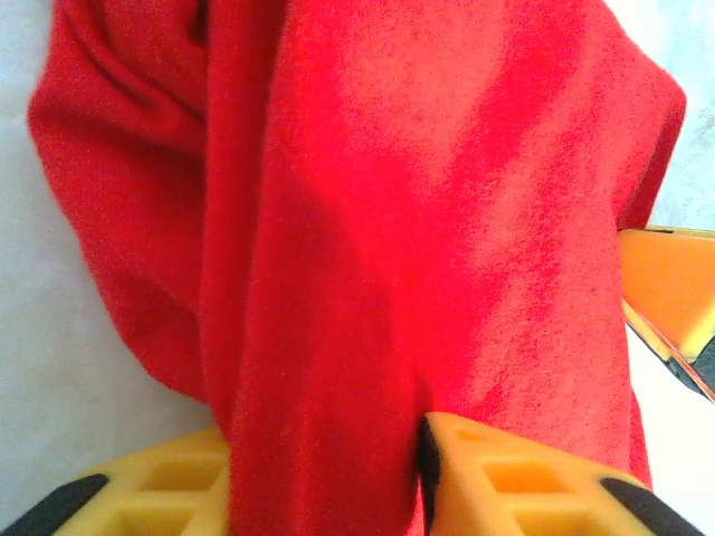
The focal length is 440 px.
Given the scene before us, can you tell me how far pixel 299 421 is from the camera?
6.8 centimetres

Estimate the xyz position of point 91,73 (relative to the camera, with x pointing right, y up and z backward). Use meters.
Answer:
(-0.043, 0.033, -0.072)

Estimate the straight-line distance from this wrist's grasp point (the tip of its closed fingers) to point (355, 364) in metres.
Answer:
0.026

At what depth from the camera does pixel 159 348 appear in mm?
82

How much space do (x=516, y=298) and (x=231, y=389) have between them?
0.263 feet

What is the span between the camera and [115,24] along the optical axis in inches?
2.86

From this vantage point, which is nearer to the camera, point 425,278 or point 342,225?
point 342,225

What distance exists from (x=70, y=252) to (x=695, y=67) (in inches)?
12.91

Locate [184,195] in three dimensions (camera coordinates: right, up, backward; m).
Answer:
(-0.031, 0.014, -0.082)

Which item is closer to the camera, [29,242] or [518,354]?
[29,242]

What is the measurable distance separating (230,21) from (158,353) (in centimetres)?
6.1

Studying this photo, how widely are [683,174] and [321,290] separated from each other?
0.290 metres

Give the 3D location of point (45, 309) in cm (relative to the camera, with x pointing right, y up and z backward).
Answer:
(-5.1, -0.6, -7.3)

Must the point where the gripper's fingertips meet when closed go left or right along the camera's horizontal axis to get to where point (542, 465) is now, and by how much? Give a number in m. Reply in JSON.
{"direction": "right", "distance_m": 0.029}

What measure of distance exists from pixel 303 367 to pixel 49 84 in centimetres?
6.0

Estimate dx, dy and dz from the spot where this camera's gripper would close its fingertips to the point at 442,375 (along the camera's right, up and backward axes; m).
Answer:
(0.020, 0.011, -0.006)

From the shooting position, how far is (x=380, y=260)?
0.277 ft

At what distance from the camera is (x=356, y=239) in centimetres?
8.0

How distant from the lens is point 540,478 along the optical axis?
0.068 meters

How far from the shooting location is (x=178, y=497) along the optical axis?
6.0 centimetres

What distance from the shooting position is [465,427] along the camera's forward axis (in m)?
0.082

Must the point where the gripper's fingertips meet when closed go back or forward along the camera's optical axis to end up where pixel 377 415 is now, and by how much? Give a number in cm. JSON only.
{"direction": "back", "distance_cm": 1.8}

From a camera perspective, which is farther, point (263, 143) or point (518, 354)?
point (518, 354)

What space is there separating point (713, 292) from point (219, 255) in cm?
12.5

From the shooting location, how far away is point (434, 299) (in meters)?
0.102
